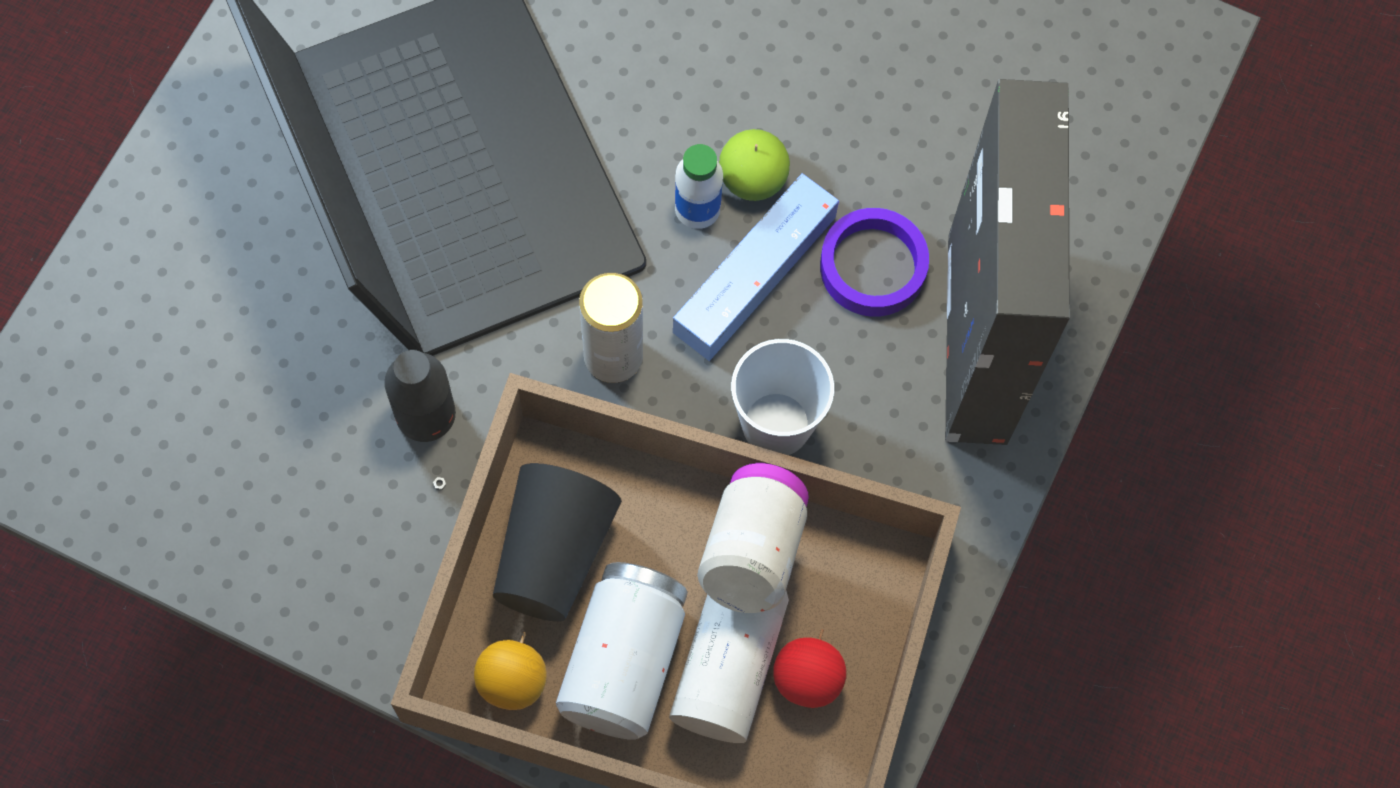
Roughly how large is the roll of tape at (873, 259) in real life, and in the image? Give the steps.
Physical size ≈ 10.3 cm
Endpoints: (856, 313), (890, 211)
Apparent size = √((890 − 856)² + (313 − 211)²) = 108 px
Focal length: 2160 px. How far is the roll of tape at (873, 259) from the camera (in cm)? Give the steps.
Distance from the camera = focal length × physical size ÷ apparent size = 2160 × 10.3 ÷ 108 = 206.0 cm
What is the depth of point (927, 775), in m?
2.599
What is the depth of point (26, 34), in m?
2.909
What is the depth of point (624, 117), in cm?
201.8
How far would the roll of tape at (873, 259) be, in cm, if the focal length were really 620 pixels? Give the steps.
Distance from the camera = focal length × physical size ÷ apparent size = 620 × 10.3 ÷ 108 = 59.1 cm
